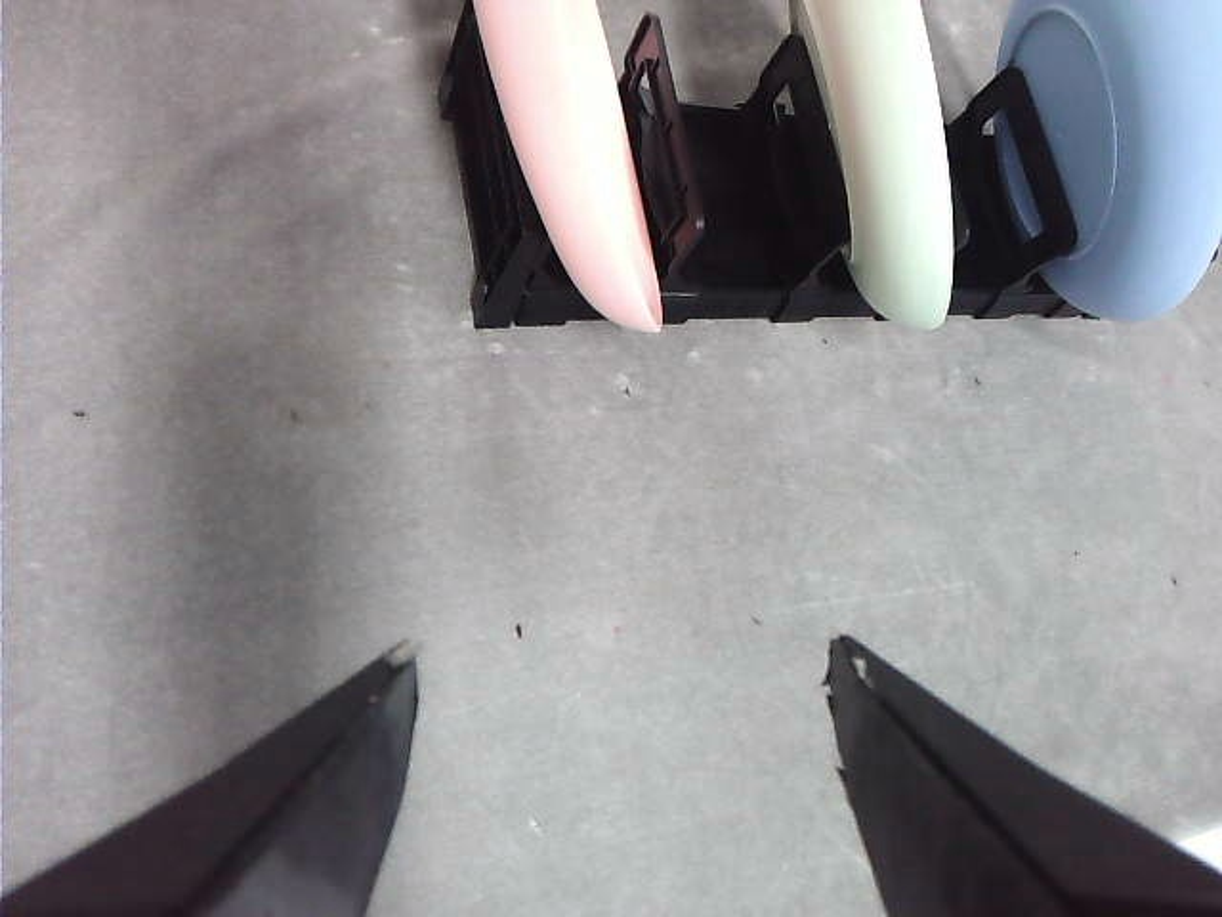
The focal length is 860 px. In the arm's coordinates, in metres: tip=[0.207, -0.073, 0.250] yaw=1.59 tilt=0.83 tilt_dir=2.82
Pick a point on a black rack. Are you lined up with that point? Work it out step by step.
Black rack: pixel (739, 182)
Going straight down, the gripper lands at: (414, 774)
Offset right in the picture ≈ 0.138 m
Offset up in the picture ≈ 0.293 m
Picture right, in the arm's axes = (cos(yaw), sin(yaw)) = (cos(1.59), sin(1.59)) = (-0.019, 1.000)
Picture up, in the arm's axes = (-sin(yaw), cos(yaw)) = (-1.000, -0.019)
Move = offset right * picture right + offset up * picture up = 0.138 * (-0.019, 1.000) + 0.293 * (-1.000, -0.019) = (-0.296, 0.132) m
Goal = tip + move = (0.207, -0.073) + (-0.296, 0.132) = (-0.089, 0.059) m
Length of the move = sqrt((-0.296)^2 + 0.132^2) = 0.324 m
Lined up (within 0.02 m)? 0.324 >= 0.02, so no
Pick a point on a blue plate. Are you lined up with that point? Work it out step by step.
Blue plate: pixel (1121, 71)
Going straight down, the gripper lands at: (414, 774)
Offset right in the picture ≈ 0.245 m
Offset up in the picture ≈ 0.271 m
Picture right, in the arm's axes = (cos(yaw), sin(yaw)) = (cos(1.59), sin(1.59)) = (-0.019, 1.000)
Picture up, in the arm's axes = (-sin(yaw), cos(yaw)) = (-1.000, -0.019)
Move = offset right * picture right + offset up * picture up = 0.245 * (-0.019, 1.000) + 0.271 * (-1.000, -0.019) = (-0.276, 0.240) m
Goal = tip + move = (0.207, -0.073) + (-0.276, 0.240) = (-0.069, 0.167) m
Length of the move = sqrt((-0.276)^2 + 0.240^2) = 0.366 m
Lined up (within 0.02 m)? 0.366 >= 0.02, so no
